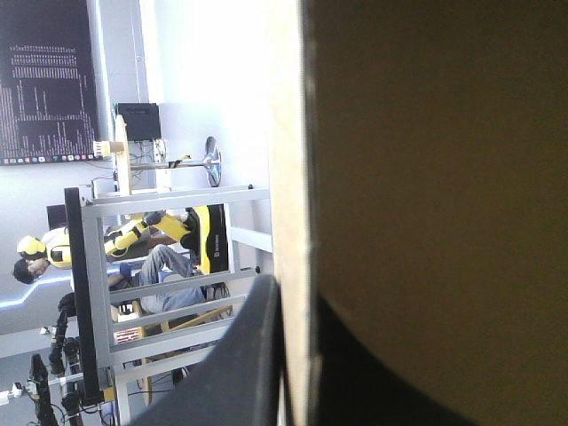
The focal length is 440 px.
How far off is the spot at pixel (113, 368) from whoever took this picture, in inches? Estimated at 71.6 in.
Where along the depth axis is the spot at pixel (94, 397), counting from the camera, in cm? Its depth is about 173.1 cm.
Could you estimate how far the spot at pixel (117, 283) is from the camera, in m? That's 3.536 m.
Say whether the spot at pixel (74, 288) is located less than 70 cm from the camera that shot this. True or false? False
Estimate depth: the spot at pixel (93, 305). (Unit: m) The camera is 1.695 m from the spot at pixel (93, 305).
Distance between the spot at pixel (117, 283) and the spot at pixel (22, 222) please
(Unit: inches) Somewhere around 72.9 in.
